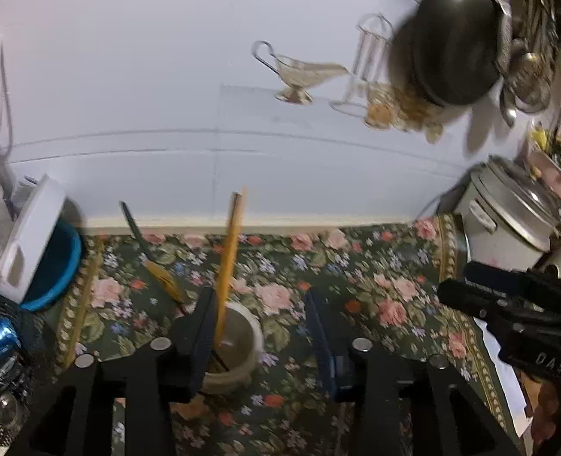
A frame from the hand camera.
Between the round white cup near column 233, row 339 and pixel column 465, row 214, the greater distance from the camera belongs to pixel column 465, row 214.
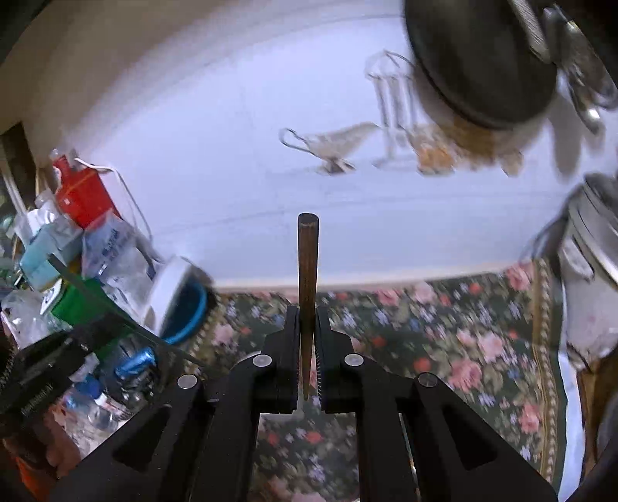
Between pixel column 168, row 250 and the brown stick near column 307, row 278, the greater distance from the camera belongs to pixel column 168, row 250.
